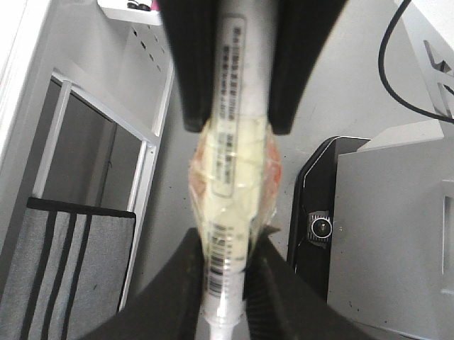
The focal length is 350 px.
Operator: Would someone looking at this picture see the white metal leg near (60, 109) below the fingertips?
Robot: no
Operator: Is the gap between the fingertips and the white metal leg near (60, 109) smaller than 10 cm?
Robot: no
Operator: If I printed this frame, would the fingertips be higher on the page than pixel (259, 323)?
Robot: yes
